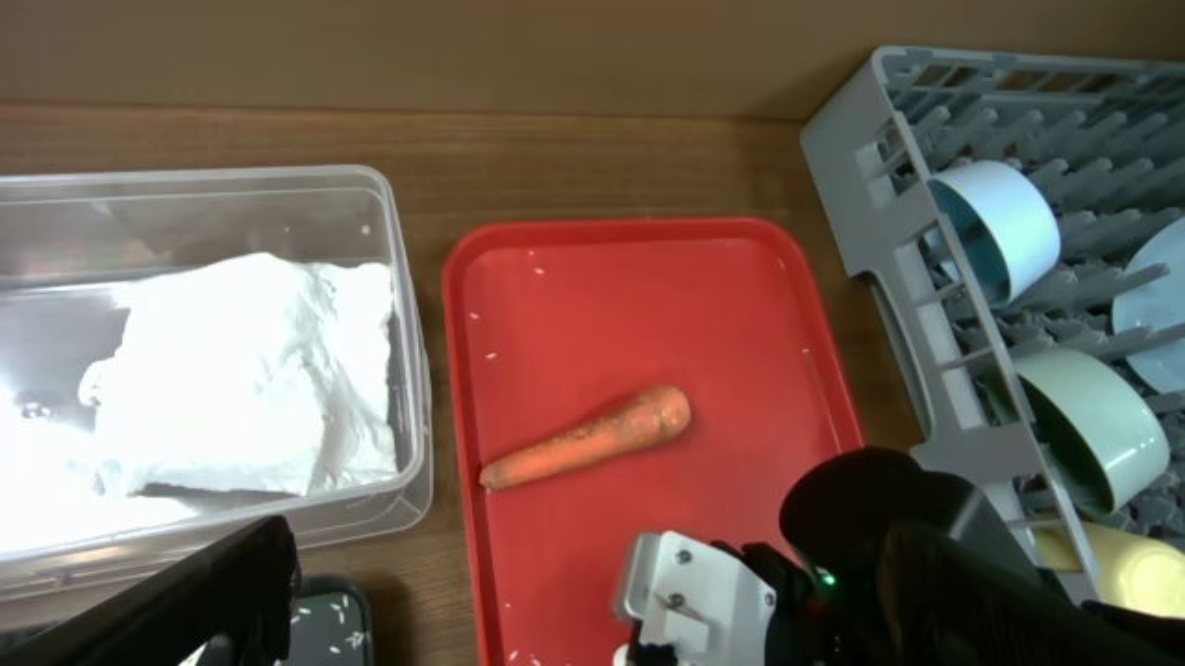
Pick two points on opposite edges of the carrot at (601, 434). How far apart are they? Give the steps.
Real span: about 14.4 cm
Endpoints: (480, 474), (689, 405)
Apparent span = sqrt((689 - 480)^2 + (474 - 405)^2) = 220 px
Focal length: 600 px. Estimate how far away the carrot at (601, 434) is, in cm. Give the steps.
Depth = focal length * real span / apparent span = 600 * 14.4 / 220 = 39.3 cm
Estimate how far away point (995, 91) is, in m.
0.570
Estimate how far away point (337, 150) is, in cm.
46.0
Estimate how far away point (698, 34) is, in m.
0.457
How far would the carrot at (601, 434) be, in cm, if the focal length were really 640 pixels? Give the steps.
Depth = focal length * real span / apparent span = 640 * 14.4 / 220 = 41.9 cm
